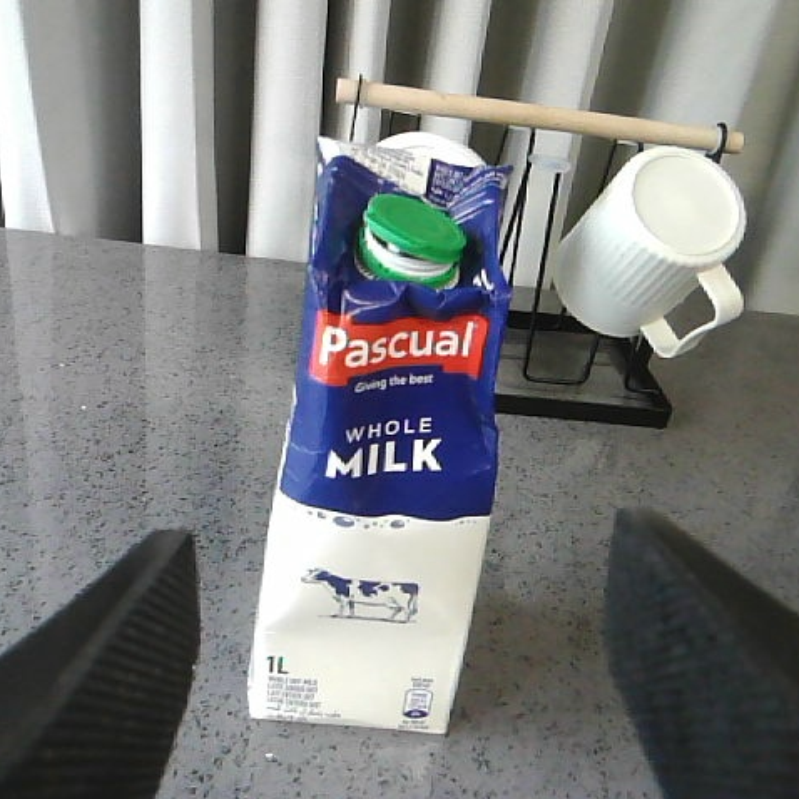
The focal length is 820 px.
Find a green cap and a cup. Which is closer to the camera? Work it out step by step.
Green cap: pixel (402, 221), depth ≈ 22.8 cm
Cup: pixel (659, 234), depth ≈ 43.7 cm
Comparison: 22.8 < 43.7
Answer: green cap
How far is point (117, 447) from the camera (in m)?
0.434
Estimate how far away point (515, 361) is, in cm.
56.8
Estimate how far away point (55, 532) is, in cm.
37.5
